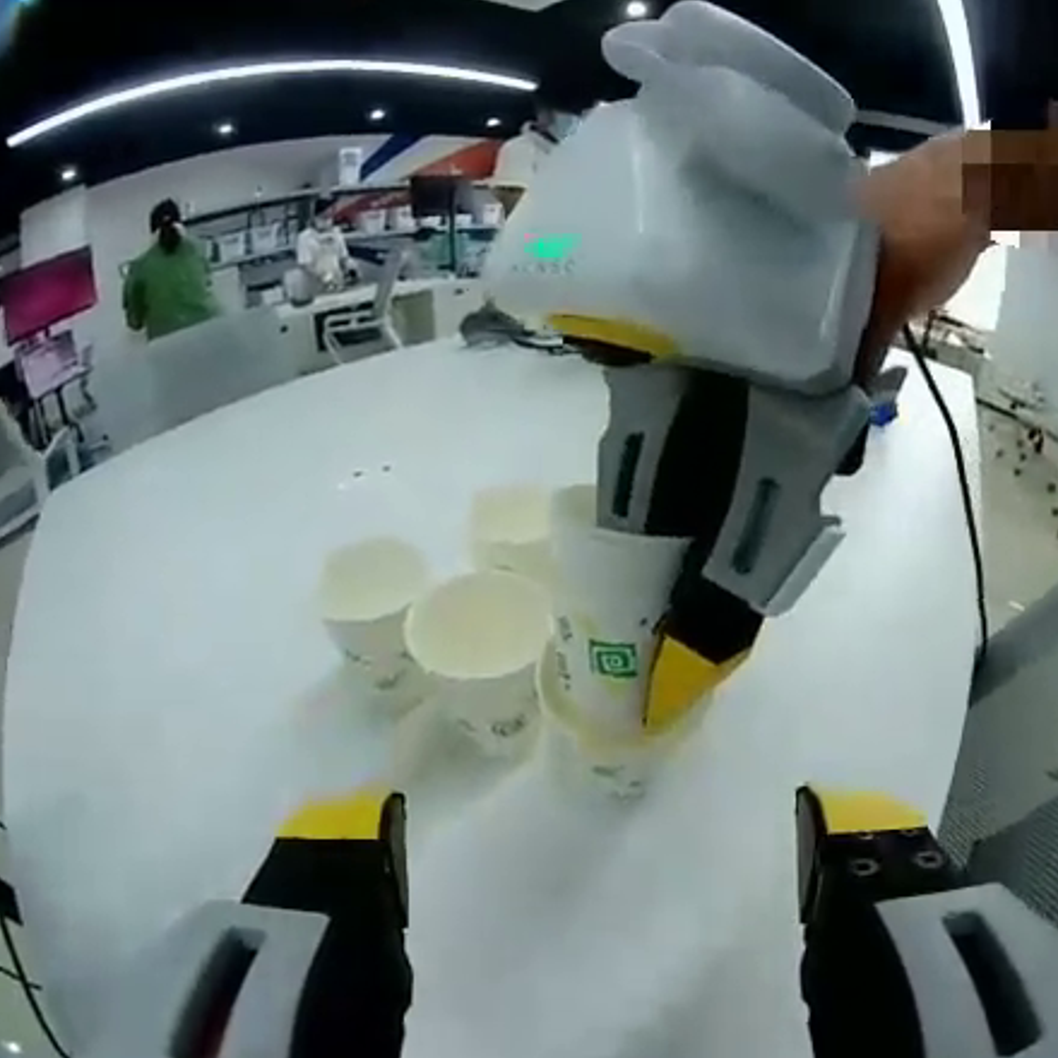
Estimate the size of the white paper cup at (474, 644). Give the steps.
Actual size ≈ 7.9 cm
Endpoints: (463, 729), (484, 574)
Size in pixels = √((484 - 463)² + (729 - 574)²) = 156 px
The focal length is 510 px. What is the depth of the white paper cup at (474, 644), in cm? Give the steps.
Depth = focal length · actual size / size in pixels = 510 · 7.9 / 156 = 25.8 cm
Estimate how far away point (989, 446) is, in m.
3.085
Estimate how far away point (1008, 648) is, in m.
0.329
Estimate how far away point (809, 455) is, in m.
0.126
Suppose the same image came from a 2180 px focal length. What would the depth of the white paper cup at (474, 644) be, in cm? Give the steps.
Depth = focal length · actual size / size in pixels = 2180 · 7.9 / 156 = 110.4 cm
